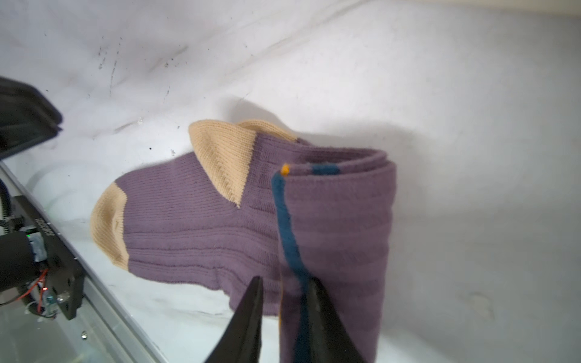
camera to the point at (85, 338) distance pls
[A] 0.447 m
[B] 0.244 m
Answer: [B]
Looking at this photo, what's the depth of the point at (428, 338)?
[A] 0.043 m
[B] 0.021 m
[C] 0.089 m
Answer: [C]
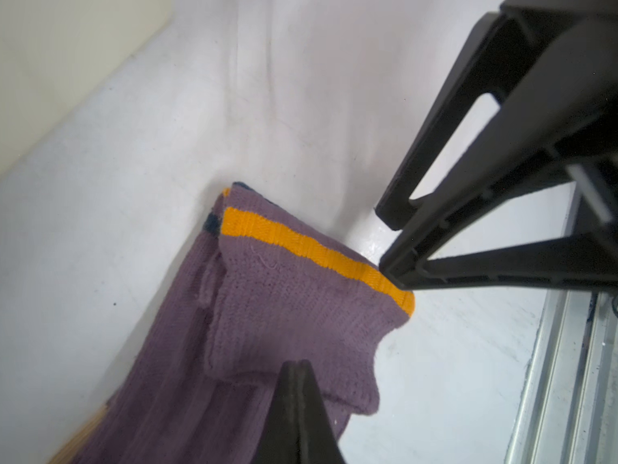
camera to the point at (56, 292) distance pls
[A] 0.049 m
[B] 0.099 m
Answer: [B]
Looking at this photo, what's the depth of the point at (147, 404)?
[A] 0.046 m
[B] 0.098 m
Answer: [B]
